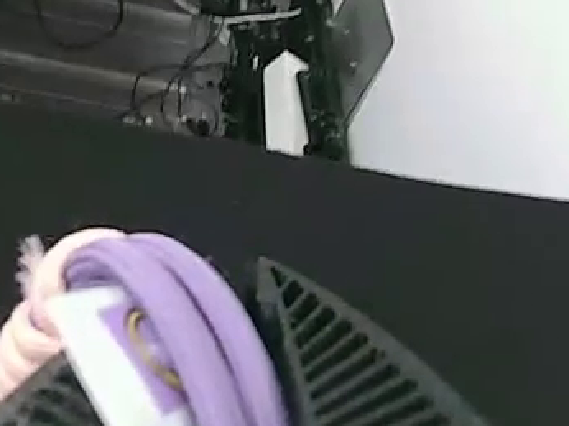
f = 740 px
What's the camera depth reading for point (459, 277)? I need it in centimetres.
50.0cm
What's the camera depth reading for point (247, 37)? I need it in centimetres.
155.0cm
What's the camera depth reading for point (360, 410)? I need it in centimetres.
9.7cm
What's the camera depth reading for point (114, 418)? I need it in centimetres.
9.5cm
